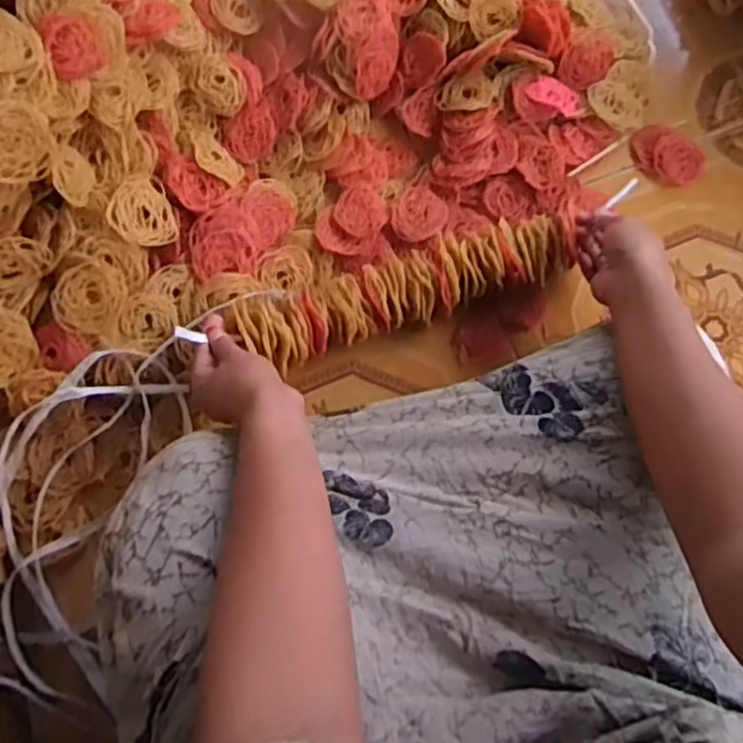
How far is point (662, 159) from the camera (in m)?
0.77
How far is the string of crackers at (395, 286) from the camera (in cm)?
67.0
